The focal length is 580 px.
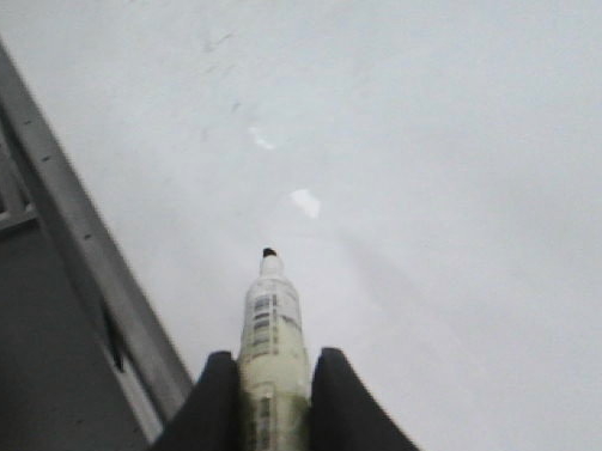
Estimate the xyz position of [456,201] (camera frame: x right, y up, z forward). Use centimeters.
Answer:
(5.9, 0.9, 22.5)

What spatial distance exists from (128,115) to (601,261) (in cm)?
24.1

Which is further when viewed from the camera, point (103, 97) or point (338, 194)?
point (103, 97)

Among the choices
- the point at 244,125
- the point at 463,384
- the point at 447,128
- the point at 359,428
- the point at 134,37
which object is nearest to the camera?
the point at 359,428

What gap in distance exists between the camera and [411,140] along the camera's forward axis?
24.0 cm

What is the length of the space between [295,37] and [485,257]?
13.7 centimetres

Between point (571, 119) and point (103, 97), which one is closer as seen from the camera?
point (571, 119)

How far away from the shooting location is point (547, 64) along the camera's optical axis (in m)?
0.219

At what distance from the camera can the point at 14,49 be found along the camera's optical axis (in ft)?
1.247

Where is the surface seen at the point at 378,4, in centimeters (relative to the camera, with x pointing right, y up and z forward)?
(3.4, 9.6, 26.0)

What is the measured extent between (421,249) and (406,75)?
7.3 cm

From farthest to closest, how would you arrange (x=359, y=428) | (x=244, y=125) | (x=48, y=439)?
1. (x=48, y=439)
2. (x=244, y=125)
3. (x=359, y=428)

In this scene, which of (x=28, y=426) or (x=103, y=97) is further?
(x=28, y=426)

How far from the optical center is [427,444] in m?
0.212

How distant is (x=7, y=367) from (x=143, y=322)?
3.498ft

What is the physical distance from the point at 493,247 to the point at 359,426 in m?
0.146

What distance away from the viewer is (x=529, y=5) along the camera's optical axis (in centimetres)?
22.7

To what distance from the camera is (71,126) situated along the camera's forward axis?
1.117ft

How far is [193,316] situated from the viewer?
27.1cm

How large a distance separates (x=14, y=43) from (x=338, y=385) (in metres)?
0.374

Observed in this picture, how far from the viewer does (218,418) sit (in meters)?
0.086

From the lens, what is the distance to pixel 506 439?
7.88 inches

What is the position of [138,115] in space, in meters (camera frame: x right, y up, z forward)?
(-0.089, 0.060, 0.318)
